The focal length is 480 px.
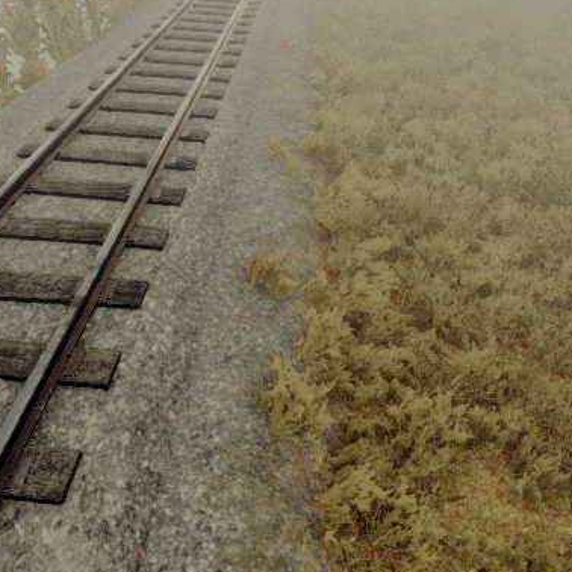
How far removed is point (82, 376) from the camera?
12.3 ft

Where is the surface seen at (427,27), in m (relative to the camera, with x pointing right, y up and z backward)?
(4.40, 8.04, -16.74)

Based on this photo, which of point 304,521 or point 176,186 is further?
point 176,186

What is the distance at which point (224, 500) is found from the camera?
3240mm

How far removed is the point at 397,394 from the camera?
15.5 ft

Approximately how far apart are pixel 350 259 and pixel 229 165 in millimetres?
2632

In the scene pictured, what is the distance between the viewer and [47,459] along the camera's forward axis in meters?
3.14

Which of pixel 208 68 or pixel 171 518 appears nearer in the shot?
pixel 171 518

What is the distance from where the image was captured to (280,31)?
14.5 m

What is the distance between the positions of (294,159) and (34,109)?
4764mm

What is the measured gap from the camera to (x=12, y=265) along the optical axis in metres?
4.89

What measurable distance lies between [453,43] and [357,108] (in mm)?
6209

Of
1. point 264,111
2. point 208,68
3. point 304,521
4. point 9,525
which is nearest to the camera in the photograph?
point 9,525

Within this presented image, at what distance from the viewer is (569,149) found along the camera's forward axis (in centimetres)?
863

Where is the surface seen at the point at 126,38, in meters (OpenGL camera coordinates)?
(-4.02, 6.07, -12.61)

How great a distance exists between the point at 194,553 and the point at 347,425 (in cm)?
193

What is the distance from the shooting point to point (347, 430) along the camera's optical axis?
438cm

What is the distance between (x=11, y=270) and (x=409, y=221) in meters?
5.09

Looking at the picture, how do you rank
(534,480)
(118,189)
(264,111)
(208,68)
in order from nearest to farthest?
(534,480) < (118,189) < (264,111) < (208,68)

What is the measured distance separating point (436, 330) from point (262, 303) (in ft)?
6.56

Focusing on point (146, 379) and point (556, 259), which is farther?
point (556, 259)

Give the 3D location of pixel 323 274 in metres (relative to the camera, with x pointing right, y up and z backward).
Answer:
(0.38, 0.09, -5.29)

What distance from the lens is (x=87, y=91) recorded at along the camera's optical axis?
29.9 ft
